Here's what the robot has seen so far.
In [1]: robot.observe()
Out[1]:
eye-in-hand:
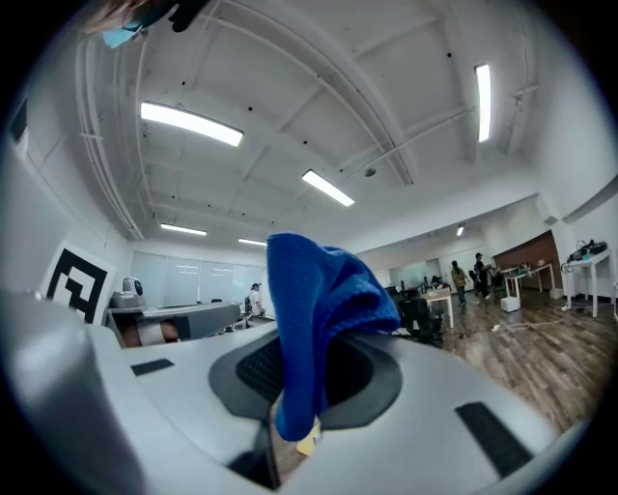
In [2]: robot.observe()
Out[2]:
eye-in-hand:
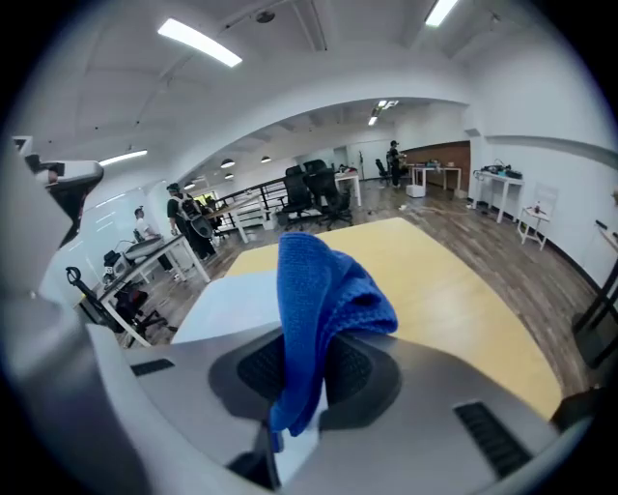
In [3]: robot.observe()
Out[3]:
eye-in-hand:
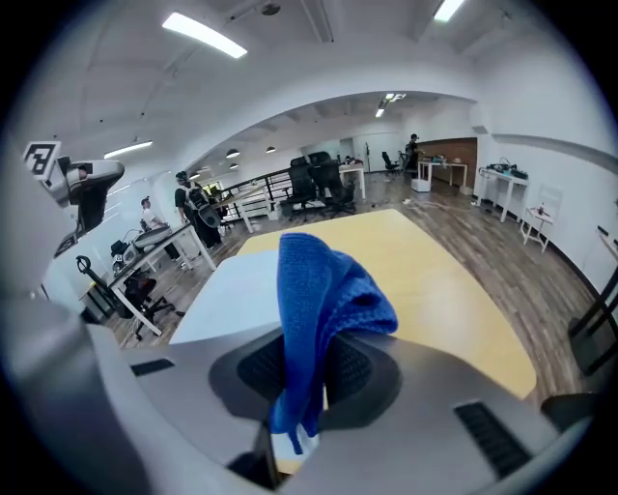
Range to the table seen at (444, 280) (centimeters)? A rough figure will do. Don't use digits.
twenty-two centimetres
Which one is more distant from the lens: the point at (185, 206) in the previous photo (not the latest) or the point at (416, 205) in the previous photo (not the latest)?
the point at (416, 205) in the previous photo (not the latest)
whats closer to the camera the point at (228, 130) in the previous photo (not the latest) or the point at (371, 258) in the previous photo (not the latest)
the point at (371, 258) in the previous photo (not the latest)
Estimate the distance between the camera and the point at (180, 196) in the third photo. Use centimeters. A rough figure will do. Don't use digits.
two hundred centimetres
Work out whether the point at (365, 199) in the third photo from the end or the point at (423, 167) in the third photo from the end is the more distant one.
the point at (365, 199) in the third photo from the end
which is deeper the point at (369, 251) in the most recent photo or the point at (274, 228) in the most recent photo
the point at (274, 228) in the most recent photo
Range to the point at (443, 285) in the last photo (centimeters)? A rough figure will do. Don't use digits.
twenty-one centimetres
